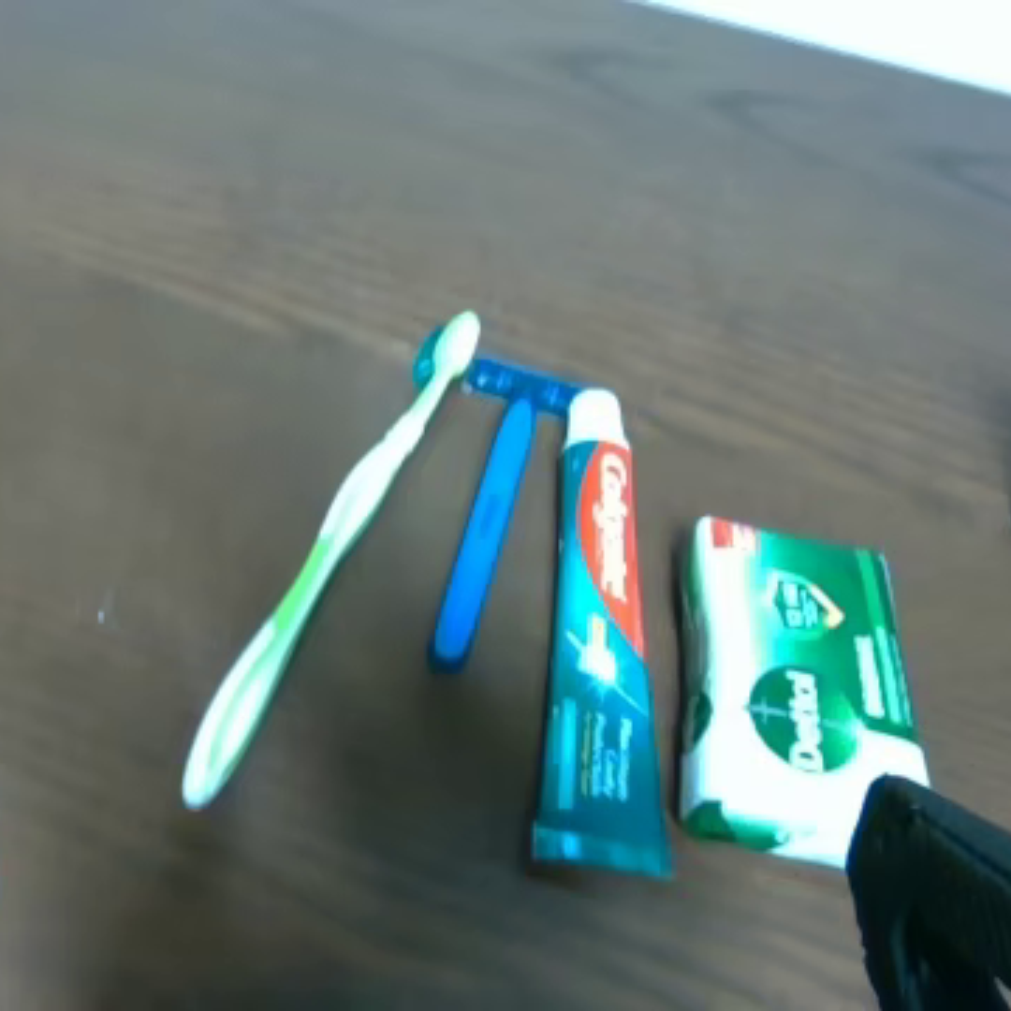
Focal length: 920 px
Question: From the camera's view, does putting your hand on the left side of the green soap packet at <798, 714> and pushing move the green soap packet at <798, 714> toward the toothpaste tube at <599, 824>?
Answer: no

Question: To shift a digital zoom from framing the green soap packet at <798, 714> to framing the toothpaste tube, which horizontal direction must the view pan in the image, left or right?
Answer: left

